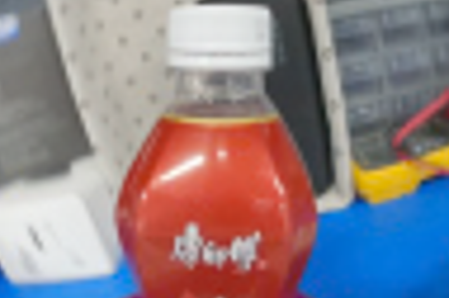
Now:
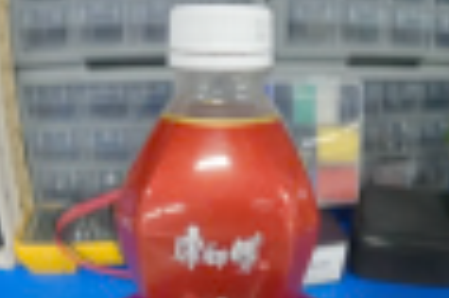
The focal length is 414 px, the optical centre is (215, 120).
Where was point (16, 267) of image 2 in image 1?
[354, 202]
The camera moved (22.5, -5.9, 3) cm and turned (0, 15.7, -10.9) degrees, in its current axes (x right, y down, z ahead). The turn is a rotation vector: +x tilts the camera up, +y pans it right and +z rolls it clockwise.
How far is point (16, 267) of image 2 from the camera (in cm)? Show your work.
In image 1: (354, 202)
Lens distortion: too large to triangulate
Estimated depth: about 39.7 cm
